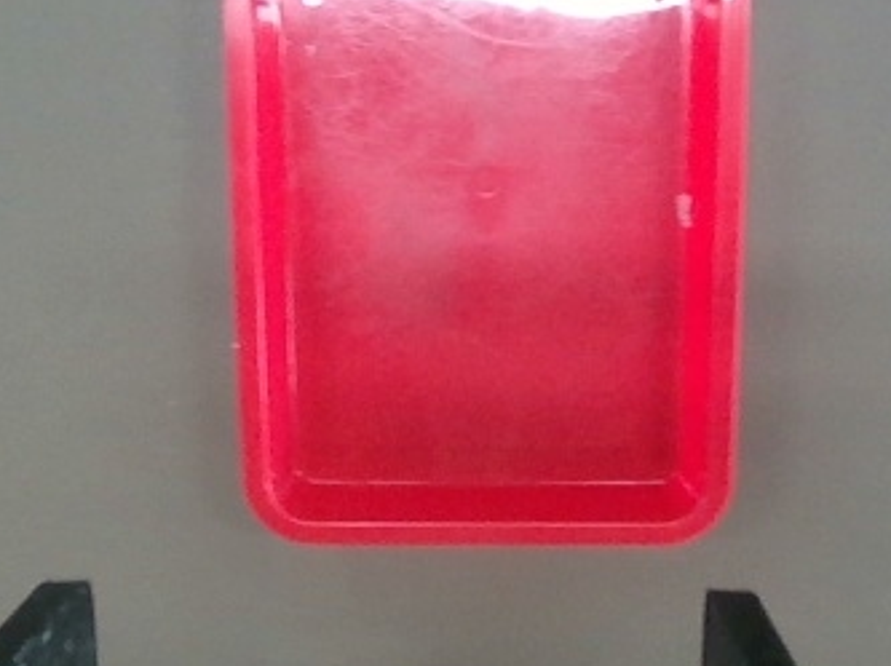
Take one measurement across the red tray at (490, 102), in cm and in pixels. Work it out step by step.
Actual span ≈ 26.1 cm
Edges: (236, 228), (739, 228)
Apparent span = 739 − 236 = 503 px
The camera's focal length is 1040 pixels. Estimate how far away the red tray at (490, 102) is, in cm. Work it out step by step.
Distance from the camera = focal length × actual span / apparent span = 1040 × 26.1 / 503 = 54.0 cm
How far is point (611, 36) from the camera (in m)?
0.549
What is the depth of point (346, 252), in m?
0.569
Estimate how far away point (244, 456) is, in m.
0.560
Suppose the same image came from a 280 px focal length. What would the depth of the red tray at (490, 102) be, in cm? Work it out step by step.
Distance from the camera = focal length × actual span / apparent span = 280 × 26.1 / 503 = 14.5 cm
